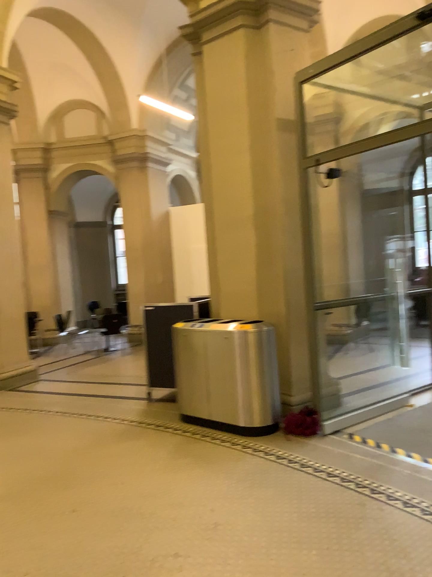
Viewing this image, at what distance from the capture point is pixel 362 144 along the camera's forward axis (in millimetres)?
3914

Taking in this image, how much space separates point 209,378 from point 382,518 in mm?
2114

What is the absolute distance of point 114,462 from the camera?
396 centimetres

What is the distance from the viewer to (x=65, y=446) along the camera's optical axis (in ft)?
14.4

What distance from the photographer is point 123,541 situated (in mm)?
2805

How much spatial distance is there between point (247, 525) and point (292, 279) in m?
2.48

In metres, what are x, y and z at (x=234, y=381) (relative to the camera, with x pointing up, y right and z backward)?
(-0.86, 0.16, -4.39)

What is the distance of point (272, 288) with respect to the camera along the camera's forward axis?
4984mm

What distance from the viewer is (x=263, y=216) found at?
495cm

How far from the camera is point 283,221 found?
15.9 ft

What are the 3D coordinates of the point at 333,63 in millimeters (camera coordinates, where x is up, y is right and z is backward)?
(1890, 983, -4062)

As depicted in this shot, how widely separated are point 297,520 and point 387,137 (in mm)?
2844

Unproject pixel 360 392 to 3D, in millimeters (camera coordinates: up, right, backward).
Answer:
(-1075, 1463, -4906)

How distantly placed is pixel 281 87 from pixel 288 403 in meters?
3.17

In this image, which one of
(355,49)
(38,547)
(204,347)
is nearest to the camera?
(38,547)

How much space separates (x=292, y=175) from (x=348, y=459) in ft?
8.71

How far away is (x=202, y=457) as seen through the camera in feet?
12.9

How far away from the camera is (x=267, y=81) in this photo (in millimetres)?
4867

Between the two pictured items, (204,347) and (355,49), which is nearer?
(355,49)

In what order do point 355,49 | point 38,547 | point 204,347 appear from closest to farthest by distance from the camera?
point 38,547
point 355,49
point 204,347

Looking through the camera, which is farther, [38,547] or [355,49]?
[355,49]

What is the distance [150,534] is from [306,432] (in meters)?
1.78
